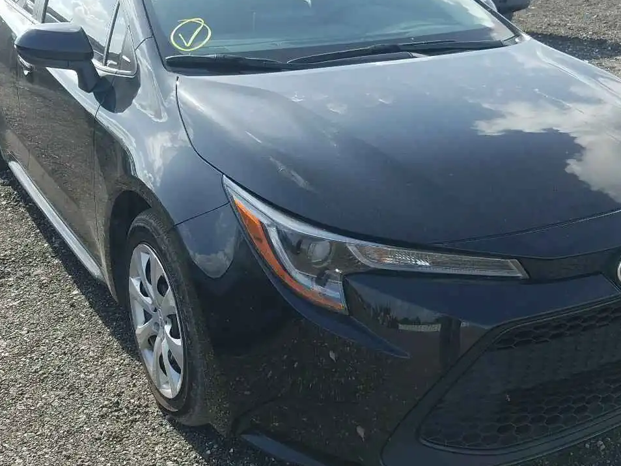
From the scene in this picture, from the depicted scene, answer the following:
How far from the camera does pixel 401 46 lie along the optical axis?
3.14 m

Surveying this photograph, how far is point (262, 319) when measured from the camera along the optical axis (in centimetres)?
218

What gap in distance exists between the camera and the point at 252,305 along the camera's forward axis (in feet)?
7.19

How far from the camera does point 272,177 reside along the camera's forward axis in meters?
2.24

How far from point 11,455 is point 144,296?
0.64m

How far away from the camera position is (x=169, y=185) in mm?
2448

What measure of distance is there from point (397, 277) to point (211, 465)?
962mm

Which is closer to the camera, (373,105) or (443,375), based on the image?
(443,375)

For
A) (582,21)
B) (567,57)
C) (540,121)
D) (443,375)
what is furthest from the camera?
(582,21)

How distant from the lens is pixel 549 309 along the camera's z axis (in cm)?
205

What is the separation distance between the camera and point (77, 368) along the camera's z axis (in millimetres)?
3146

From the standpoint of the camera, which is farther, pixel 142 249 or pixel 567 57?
pixel 567 57

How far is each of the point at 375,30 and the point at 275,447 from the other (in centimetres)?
172

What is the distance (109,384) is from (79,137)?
3.09 feet

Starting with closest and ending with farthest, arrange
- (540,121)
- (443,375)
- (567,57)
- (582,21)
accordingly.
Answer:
(443,375)
(540,121)
(567,57)
(582,21)

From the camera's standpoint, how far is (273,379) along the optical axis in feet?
7.24

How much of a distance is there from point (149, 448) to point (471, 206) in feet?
4.31

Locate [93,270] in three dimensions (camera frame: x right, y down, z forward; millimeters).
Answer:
(-848, 145, 3224)

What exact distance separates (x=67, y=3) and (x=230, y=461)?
2151mm

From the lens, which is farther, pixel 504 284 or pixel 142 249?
pixel 142 249

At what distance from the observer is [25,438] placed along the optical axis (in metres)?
2.75

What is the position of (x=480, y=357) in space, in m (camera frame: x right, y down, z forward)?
(0.42, 0.31, 2.07)

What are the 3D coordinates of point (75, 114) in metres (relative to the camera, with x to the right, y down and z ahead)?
(-0.93, -0.47, 3.21)
